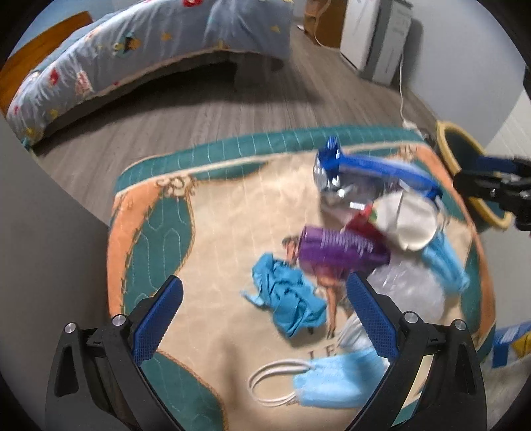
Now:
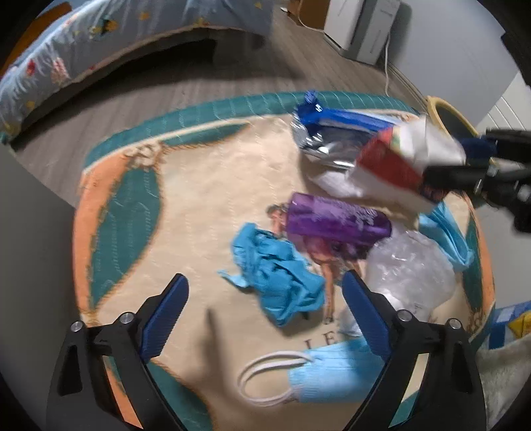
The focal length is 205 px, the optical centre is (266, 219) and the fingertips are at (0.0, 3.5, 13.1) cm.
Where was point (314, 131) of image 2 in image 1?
[333, 176]
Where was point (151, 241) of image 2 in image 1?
[182, 263]
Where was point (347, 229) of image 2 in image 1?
[349, 257]
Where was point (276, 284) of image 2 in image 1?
[286, 304]
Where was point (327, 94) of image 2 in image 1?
[342, 130]
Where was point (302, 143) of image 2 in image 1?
[322, 186]
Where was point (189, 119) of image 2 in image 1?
[215, 154]
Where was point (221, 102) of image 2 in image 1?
[244, 139]
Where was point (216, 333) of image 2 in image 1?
[234, 342]
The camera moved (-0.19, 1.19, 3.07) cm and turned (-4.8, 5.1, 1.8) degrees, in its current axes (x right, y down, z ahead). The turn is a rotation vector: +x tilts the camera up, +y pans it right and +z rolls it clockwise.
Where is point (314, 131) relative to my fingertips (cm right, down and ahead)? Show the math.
In image 1: (333, 176)
Lens distortion: too large to triangulate
Depth by eye ≈ 15.3 cm
Right of the camera ≈ 3.9 cm
Down from the camera ≈ -7.2 cm
From the fingertips = (right, down, depth) - fingertips = (3.9, -7.2, 15.3) - (0.0, 3.5, 13.1) = (3.9, -10.7, 2.2) cm
Between the fingers? no
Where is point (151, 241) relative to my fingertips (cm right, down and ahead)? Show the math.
In image 1: (182, 263)
Lens distortion: too large to triangulate
Depth by eye ≈ 15.2 cm
Right of the camera ≈ -9.6 cm
Down from the camera ≈ 1.9 cm
From the fingertips = (right, down, depth) - fingertips = (-9.6, 1.9, 15.2) - (0.0, 3.5, 13.1) = (-9.6, -1.6, 2.1) cm
Between the fingers? no
